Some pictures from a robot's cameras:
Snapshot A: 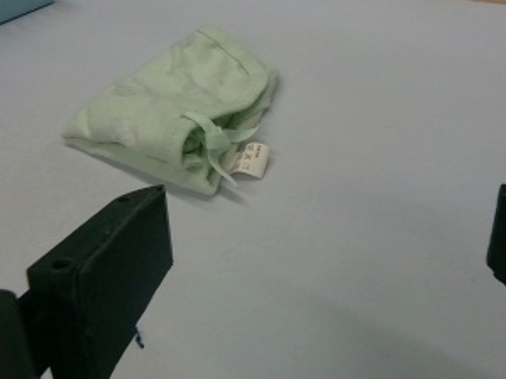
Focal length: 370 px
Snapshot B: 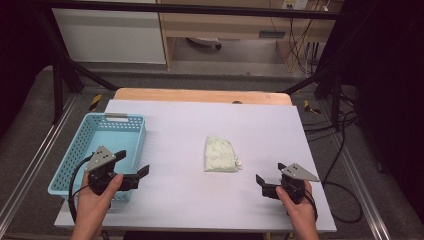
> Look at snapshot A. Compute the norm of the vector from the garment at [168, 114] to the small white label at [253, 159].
around 5.0 centimeters
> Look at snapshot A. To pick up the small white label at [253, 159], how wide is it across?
around 1.6 centimeters
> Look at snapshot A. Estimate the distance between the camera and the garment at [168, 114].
around 19.0 centimeters
